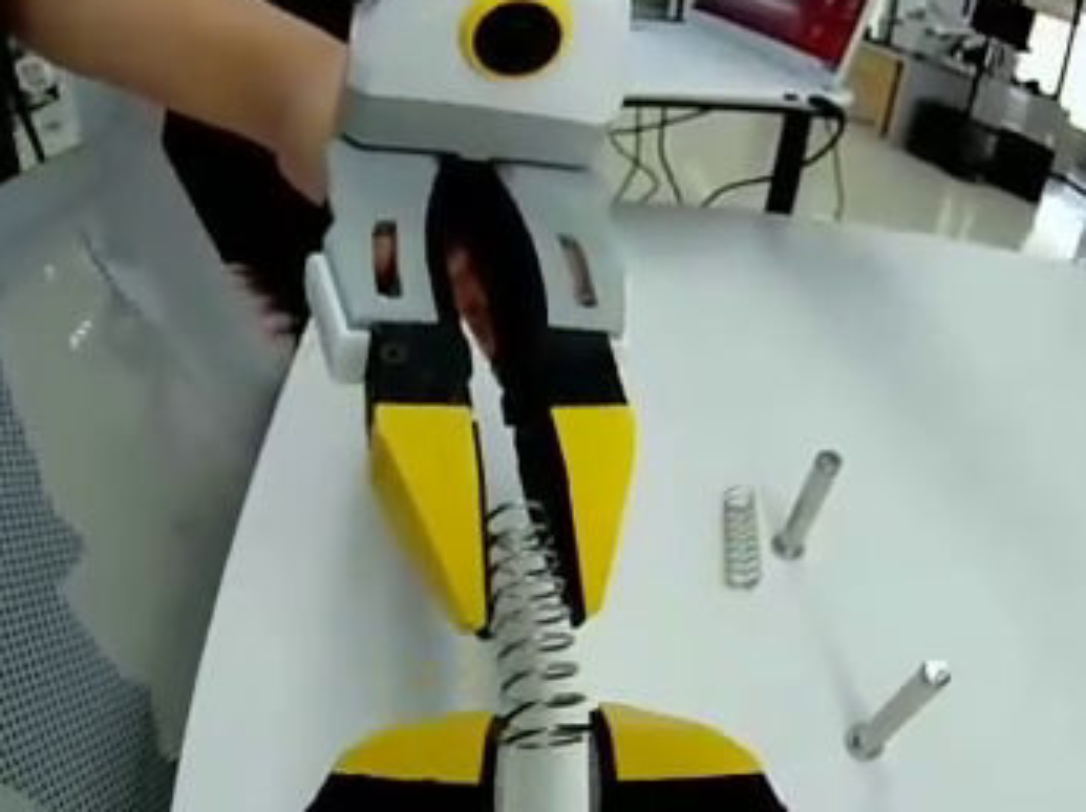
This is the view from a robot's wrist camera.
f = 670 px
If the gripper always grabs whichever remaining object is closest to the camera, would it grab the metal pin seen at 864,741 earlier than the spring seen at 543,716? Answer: No
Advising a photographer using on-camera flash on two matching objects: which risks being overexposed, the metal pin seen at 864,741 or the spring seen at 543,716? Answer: The spring
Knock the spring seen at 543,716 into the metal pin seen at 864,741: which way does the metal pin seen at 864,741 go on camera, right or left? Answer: Right
